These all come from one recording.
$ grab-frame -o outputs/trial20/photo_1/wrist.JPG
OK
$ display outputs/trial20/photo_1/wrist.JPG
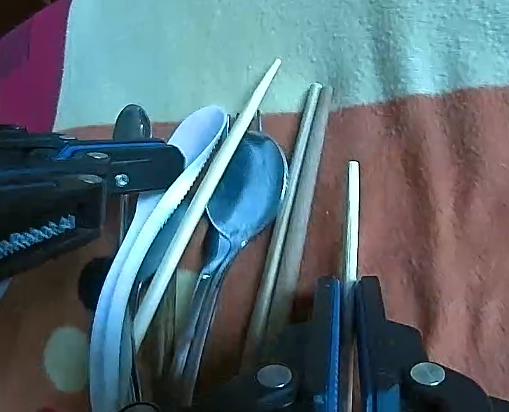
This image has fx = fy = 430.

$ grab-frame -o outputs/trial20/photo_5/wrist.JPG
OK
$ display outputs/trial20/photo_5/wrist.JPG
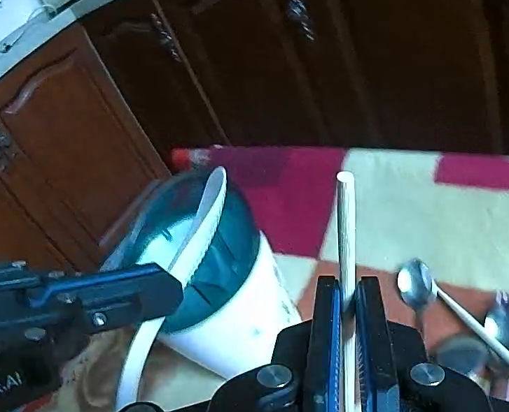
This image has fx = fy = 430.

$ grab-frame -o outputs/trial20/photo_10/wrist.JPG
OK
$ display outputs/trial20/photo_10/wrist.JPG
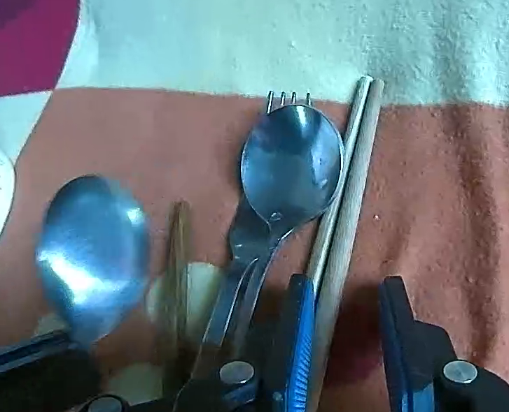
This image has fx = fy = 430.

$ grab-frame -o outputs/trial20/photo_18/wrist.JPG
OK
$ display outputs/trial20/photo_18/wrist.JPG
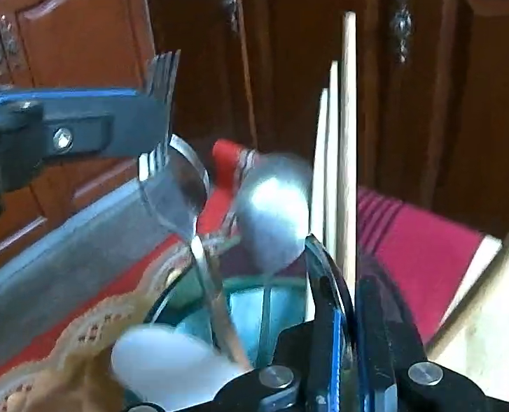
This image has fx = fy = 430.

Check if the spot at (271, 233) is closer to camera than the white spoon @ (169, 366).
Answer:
No
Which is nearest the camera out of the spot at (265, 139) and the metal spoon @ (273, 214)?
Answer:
metal spoon @ (273, 214)
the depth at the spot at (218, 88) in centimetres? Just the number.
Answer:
106.3
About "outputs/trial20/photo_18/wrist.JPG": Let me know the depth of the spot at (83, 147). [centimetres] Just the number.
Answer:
10.9
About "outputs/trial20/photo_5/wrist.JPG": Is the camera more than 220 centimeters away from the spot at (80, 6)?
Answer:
No
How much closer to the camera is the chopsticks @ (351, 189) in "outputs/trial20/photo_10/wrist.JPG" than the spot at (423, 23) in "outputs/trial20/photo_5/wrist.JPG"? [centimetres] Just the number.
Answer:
50.1
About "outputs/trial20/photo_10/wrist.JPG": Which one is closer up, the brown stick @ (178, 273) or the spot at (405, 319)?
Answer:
spot at (405, 319)
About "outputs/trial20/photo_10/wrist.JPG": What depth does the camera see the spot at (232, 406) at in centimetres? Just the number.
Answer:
7.5
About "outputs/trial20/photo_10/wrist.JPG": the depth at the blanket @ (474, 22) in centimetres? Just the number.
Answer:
13.3
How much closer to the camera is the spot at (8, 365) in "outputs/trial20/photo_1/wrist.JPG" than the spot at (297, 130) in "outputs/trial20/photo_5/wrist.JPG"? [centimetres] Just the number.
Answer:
81.7
